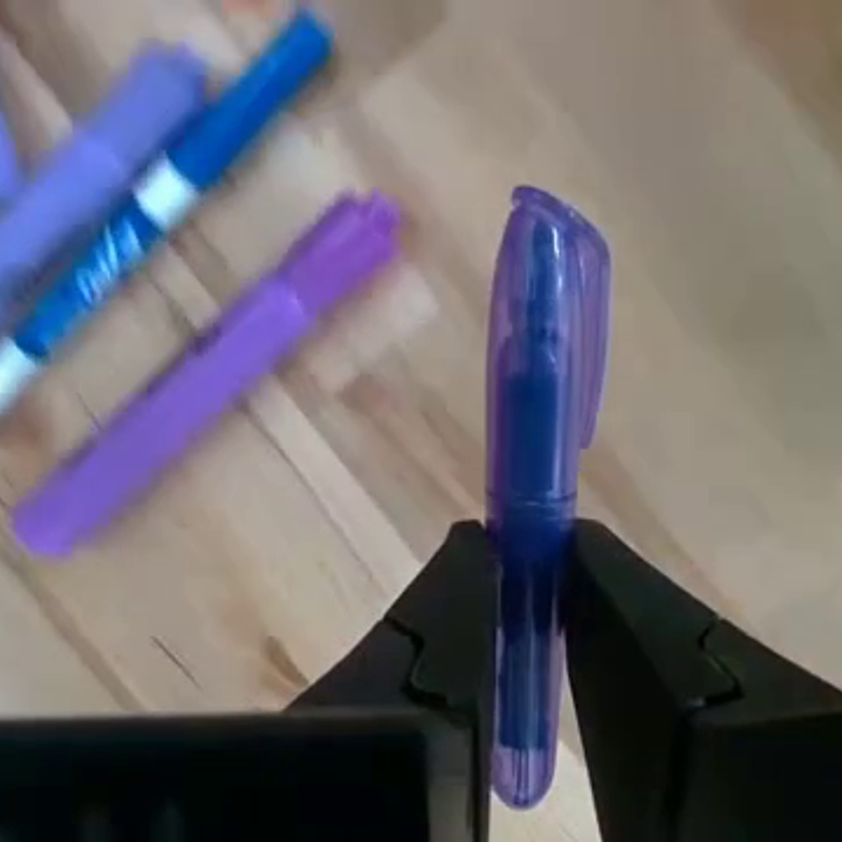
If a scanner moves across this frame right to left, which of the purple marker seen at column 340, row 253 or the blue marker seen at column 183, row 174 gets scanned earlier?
the purple marker
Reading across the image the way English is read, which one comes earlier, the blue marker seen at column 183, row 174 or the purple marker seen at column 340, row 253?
the blue marker
